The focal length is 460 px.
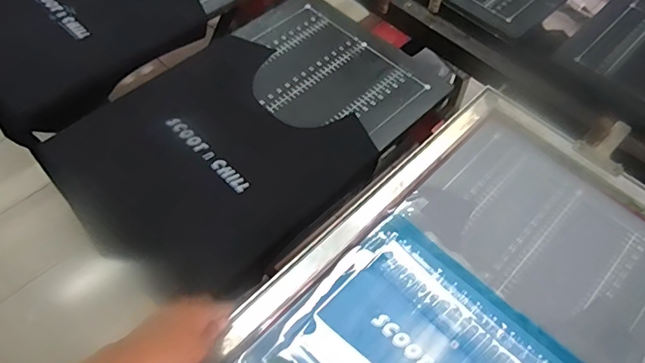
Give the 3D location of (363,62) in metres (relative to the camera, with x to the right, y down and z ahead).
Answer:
(0.080, -0.223, 0.859)

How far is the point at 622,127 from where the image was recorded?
0.700 m

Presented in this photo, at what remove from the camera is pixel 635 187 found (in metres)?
0.674

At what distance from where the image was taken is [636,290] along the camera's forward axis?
61.5cm

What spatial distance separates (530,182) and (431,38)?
1.172ft

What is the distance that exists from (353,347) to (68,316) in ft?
4.036

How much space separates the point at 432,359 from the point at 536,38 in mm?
673

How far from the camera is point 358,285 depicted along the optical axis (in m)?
0.636

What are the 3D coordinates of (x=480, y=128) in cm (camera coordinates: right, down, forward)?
(27.3, -9.1, 76.6)

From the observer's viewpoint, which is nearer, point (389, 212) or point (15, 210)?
point (389, 212)

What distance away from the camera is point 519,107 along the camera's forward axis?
771mm

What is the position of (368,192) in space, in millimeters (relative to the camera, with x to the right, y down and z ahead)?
(73, 17, 692)

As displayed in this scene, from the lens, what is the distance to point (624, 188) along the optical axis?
0.677 meters

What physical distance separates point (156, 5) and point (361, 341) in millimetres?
758

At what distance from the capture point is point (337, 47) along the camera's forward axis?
878 mm

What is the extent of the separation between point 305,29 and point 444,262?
53.5cm

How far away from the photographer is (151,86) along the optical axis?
2.772ft

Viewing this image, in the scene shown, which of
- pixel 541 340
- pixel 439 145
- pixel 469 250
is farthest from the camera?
pixel 439 145

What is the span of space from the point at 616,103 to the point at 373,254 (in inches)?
20.50

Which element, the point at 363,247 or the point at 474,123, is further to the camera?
the point at 474,123

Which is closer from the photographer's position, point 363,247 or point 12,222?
point 363,247

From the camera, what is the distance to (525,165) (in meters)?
0.734

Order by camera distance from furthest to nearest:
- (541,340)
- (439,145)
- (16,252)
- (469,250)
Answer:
(16,252)
(439,145)
(469,250)
(541,340)
